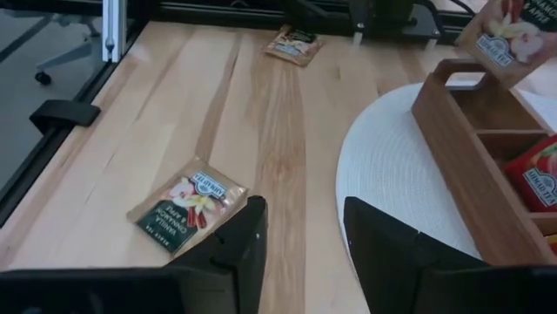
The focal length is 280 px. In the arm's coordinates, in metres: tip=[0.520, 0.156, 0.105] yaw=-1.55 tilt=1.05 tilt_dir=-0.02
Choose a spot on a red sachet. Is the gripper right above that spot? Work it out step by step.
Red sachet: at (531, 170)
Spot straight below the gripper: (282, 288)
Offset right in the picture ~ 0.210 m
Offset up in the picture ~ 0.089 m
Picture right, in the arm's axes = (cos(yaw), sin(yaw)) = (cos(-1.55), sin(-1.55)) = (0.021, -1.000)
Picture up, in the arm's axes = (-sin(yaw), cos(yaw)) = (1.000, 0.021)
Move = offset right * picture right + offset up * picture up = 0.210 * (0.021, -1.000) + 0.089 * (1.000, 0.021) = (0.093, -0.208) m
Target = tip + move = (0.520, 0.156) + (0.093, -0.208) = (0.613, -0.052) m
Length of the move = sqrt(0.093**2 + (-0.208)**2) = 0.228 m
Lined up (within 0.02 m)? 0.228 >= 0.02, so no
